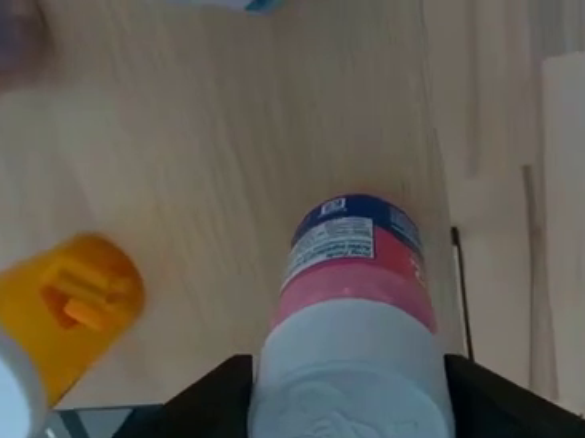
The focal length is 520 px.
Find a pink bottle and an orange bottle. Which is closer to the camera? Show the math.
Pink bottle: pixel (355, 304), depth ≈ 10.1 cm
Orange bottle: pixel (18, 342), depth ≈ 12.9 cm
Compare the depths: 10.1 < 12.9
Closer: pink bottle
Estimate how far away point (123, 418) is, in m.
0.21
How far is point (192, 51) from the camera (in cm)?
14.6
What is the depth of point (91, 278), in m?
0.17
